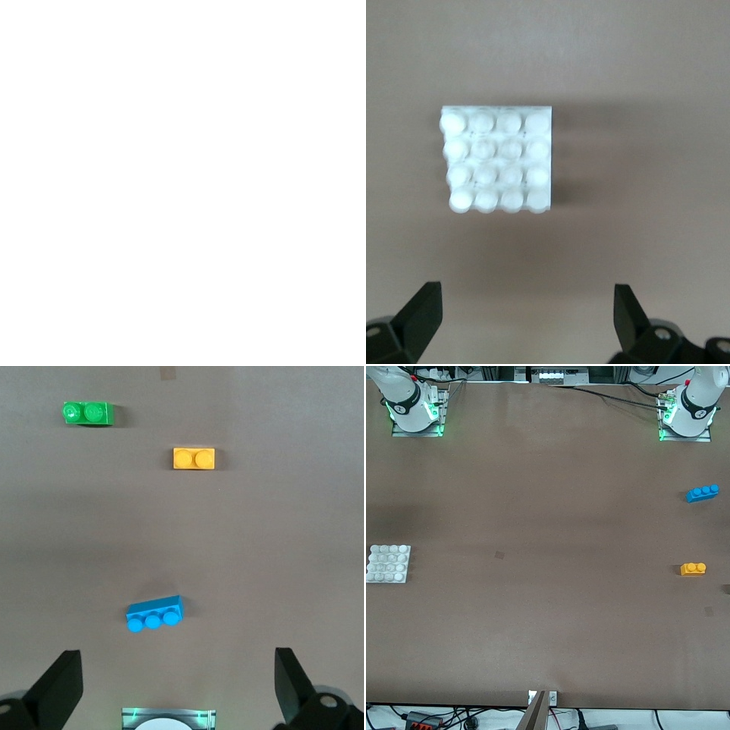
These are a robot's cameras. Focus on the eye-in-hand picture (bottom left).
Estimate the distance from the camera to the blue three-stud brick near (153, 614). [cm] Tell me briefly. About 56.6 cm.
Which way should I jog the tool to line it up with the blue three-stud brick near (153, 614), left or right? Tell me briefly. Left, as far as I can tell.
